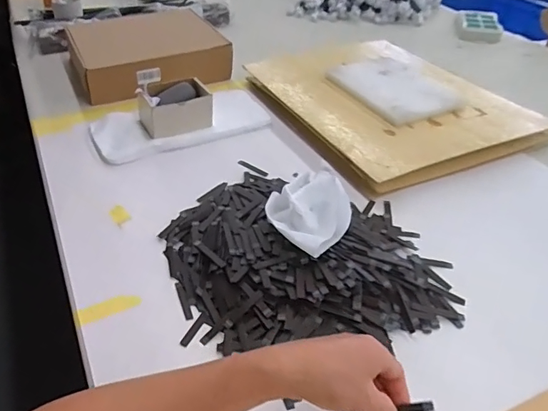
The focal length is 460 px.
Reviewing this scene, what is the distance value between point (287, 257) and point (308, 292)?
5.8 cm

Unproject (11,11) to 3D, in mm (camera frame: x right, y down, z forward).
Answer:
(-824, -615, 1313)

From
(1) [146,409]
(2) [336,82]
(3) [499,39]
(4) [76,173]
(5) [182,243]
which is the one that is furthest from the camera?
(3) [499,39]

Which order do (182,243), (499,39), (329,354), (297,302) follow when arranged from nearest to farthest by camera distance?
1. (329,354)
2. (297,302)
3. (182,243)
4. (499,39)

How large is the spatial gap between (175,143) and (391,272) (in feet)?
1.41

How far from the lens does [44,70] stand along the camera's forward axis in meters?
0.99

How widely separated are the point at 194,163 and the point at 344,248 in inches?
13.34

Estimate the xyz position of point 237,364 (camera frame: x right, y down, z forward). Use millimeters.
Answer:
(-30, 126, 363)

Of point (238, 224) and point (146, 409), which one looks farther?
point (238, 224)

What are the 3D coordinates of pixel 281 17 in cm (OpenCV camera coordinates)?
(1.7, -53.1, 129.6)

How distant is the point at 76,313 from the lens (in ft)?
1.72

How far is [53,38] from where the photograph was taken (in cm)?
103.8

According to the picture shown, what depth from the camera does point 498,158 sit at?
83.8 cm

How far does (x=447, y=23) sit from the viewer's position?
1.30 m

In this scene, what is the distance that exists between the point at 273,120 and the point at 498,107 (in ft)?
1.34

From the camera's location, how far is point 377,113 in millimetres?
847

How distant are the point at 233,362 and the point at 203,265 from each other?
0.743 ft

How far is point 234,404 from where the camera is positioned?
362mm

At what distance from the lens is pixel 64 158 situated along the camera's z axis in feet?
2.38

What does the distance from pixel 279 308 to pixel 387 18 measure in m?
1.04

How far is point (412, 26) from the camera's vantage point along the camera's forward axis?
4.230 ft

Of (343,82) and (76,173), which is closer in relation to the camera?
(76,173)

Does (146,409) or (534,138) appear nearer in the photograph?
(146,409)
